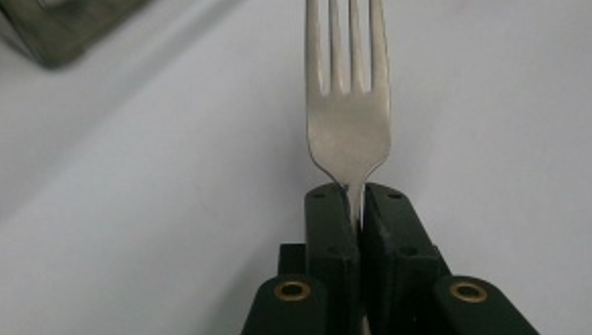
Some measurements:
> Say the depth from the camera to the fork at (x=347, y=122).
0.127 metres
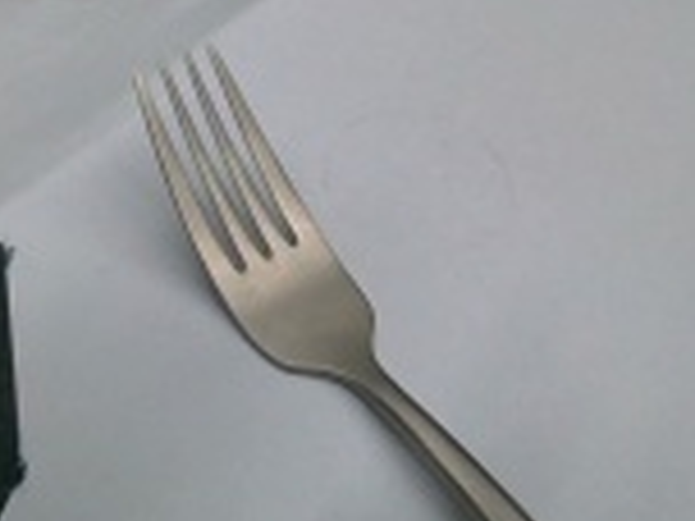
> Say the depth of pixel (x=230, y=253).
0.183 metres
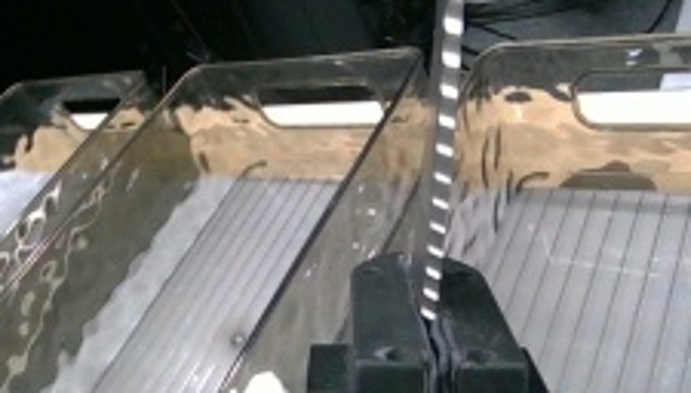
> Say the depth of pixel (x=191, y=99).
0.405 metres
